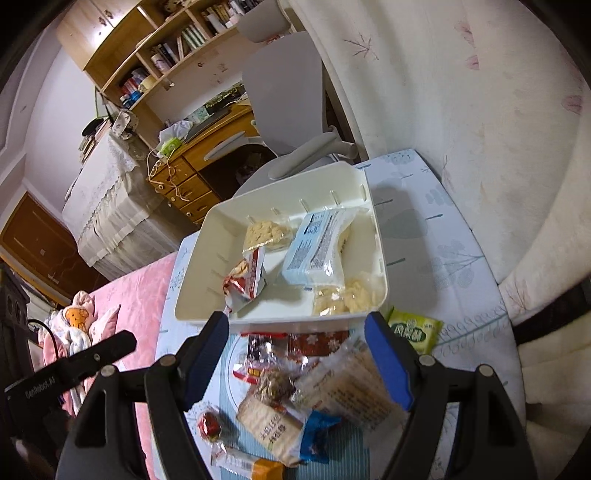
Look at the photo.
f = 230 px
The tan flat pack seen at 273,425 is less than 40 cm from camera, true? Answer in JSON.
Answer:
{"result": true}
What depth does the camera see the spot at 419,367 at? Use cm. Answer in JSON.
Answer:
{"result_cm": 6.8}
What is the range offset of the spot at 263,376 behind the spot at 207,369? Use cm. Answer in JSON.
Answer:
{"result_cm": 18.5}
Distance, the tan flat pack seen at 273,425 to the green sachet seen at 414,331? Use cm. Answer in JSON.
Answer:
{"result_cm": 21.5}
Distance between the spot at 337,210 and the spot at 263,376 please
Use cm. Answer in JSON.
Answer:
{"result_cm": 26.3}
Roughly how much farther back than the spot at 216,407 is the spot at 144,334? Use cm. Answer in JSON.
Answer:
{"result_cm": 37.8}
